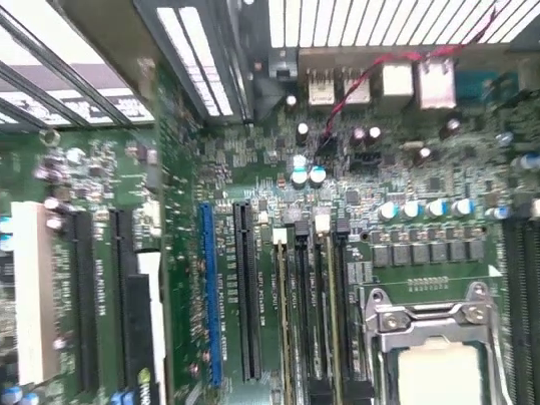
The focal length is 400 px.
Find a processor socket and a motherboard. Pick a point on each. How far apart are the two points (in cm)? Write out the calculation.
Processor socket: pixel (437, 366), depth ≈ 20.5 cm
Motherboard: pixel (428, 170), depth ≈ 21.6 cm
Offset across the image ≈ 10.3 cm
Depth offset = 21.6 - 20.5 = 1.1 cm
Total distance = sqrt(offset across the image^2 + depth offset^2) = sqrt(10.3^2 + 1.1^2) = 10.4 cm
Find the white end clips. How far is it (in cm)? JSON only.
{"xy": [320, 224], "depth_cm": 19.2}
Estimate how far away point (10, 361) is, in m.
0.19
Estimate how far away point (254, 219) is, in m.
0.21
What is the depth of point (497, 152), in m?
0.22
